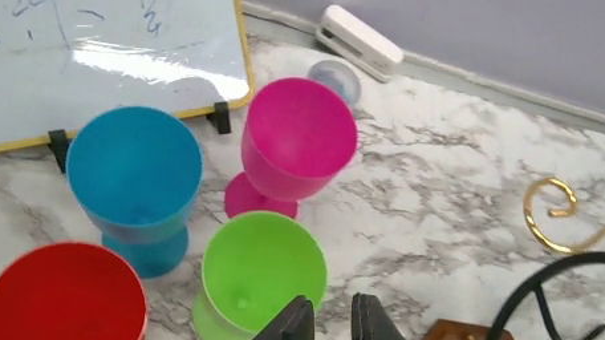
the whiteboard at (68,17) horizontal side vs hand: Left
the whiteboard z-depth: 43.3 cm
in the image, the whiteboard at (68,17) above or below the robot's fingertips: Above
